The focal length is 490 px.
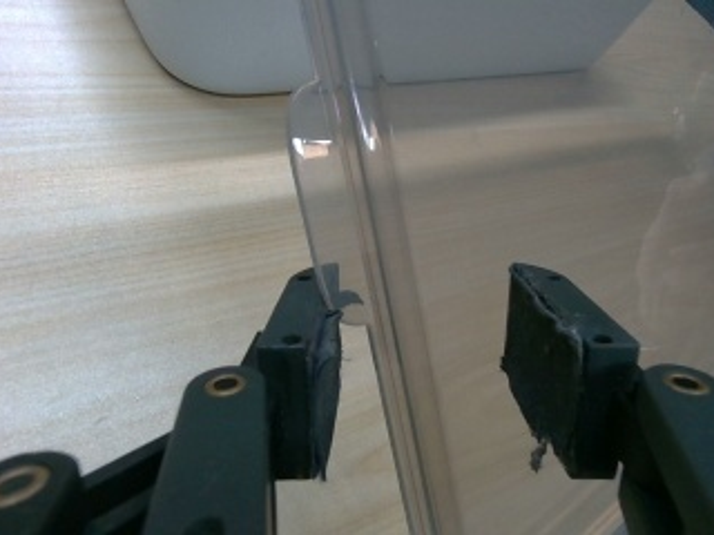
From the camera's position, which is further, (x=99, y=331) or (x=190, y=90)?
(x=190, y=90)

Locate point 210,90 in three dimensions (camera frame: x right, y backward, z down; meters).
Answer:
(-0.058, -0.197, -0.071)

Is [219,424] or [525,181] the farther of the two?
[525,181]

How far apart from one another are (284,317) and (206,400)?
21mm

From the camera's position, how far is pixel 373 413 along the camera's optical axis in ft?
0.495

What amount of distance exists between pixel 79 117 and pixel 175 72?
40mm

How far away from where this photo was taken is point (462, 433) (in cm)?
15.9

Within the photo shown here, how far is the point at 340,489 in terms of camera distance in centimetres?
13.6

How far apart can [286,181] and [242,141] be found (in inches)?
0.95

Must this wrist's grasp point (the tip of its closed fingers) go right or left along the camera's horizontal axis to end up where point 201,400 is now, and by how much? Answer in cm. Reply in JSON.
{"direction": "left", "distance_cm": 3.7}

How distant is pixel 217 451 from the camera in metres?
0.057

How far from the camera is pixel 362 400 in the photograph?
152 millimetres

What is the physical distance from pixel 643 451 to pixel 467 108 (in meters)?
0.210

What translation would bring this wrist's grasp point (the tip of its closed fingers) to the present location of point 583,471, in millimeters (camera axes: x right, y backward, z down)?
(20, 38, 25)

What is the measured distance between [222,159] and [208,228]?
0.033 m

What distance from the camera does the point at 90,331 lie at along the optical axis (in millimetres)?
137

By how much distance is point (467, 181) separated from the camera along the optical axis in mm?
221

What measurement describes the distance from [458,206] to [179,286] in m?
0.120

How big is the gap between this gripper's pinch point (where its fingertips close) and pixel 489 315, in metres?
0.084

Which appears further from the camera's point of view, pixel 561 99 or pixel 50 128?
pixel 561 99

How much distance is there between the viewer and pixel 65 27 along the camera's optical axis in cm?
19.3

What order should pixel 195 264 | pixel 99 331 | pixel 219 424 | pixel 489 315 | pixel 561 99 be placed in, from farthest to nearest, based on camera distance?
1. pixel 561 99
2. pixel 489 315
3. pixel 195 264
4. pixel 99 331
5. pixel 219 424

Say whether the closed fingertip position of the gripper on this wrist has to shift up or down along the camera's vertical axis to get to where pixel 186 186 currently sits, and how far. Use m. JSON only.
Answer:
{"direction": "up", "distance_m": 0.036}

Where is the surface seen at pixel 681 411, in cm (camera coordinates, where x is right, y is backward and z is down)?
(4.1, -5.9, 1.8)

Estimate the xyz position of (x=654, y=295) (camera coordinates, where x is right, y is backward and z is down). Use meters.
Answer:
(0.147, -0.230, 0.014)

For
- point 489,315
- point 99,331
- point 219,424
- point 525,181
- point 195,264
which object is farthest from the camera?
point 525,181

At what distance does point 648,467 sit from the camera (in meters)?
0.063
